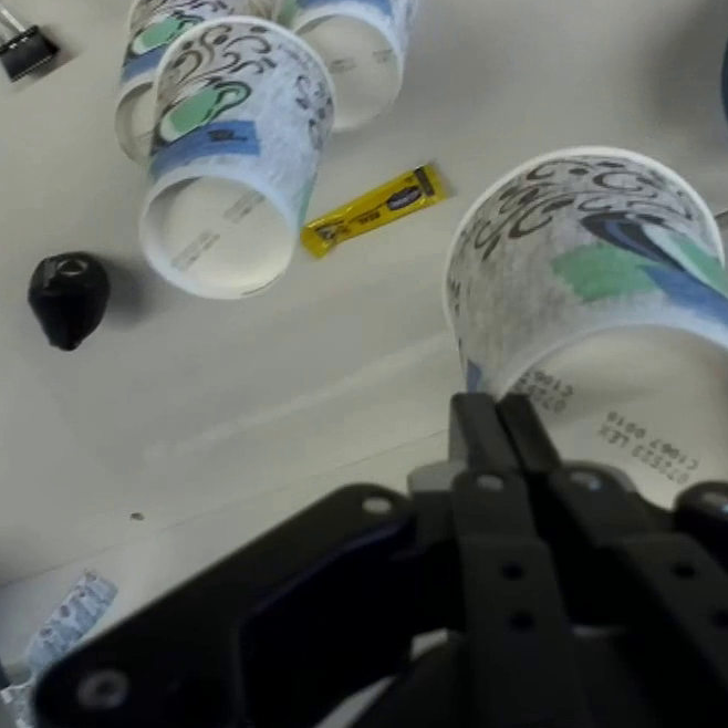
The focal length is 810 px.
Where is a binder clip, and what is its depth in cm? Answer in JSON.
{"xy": [27, 50], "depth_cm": 48.6}
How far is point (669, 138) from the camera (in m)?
0.54
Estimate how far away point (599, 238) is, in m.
0.19
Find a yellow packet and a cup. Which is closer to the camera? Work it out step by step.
Yellow packet: pixel (415, 190), depth ≈ 55.9 cm
Cup: pixel (242, 91), depth ≈ 33.2 cm
Comparison: 33.2 < 55.9
Closer to the camera: cup
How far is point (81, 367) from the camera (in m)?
0.69
